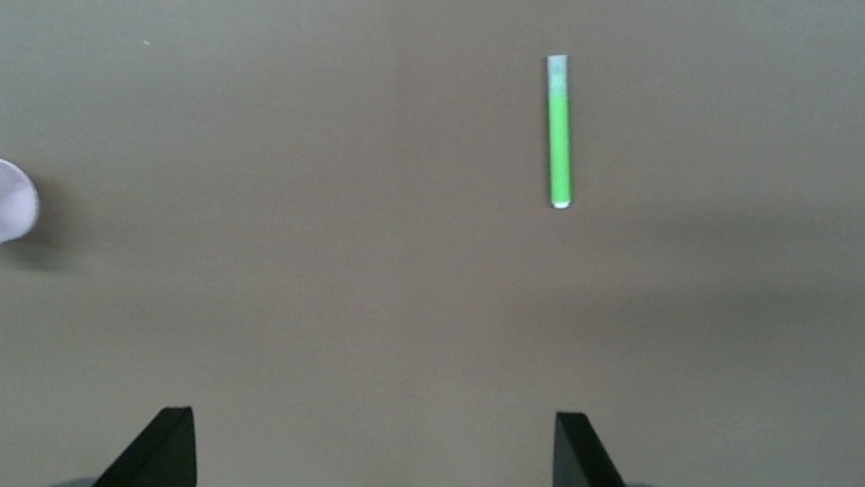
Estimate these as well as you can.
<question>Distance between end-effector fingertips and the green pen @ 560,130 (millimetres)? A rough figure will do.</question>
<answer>410</answer>
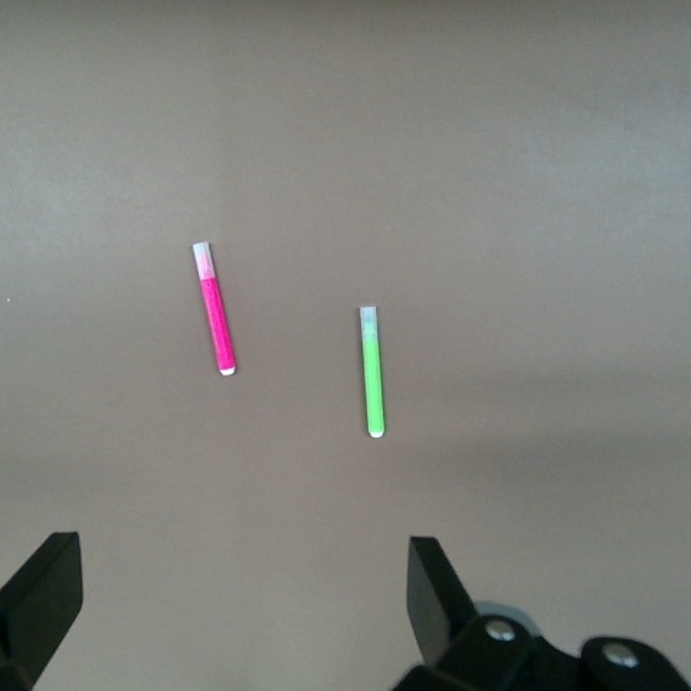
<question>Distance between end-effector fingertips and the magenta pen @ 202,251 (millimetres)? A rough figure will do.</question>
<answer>423</answer>
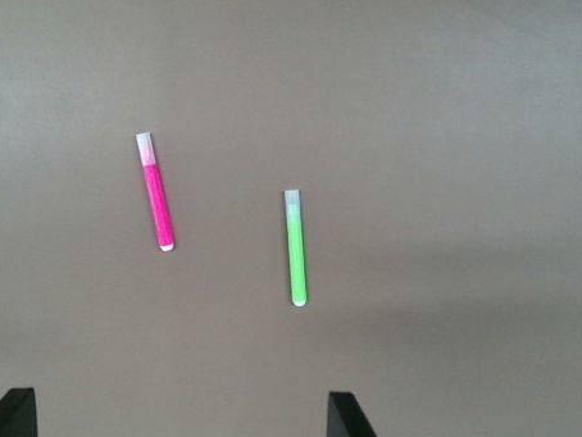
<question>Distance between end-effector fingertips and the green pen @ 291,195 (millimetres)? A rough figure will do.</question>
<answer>412</answer>
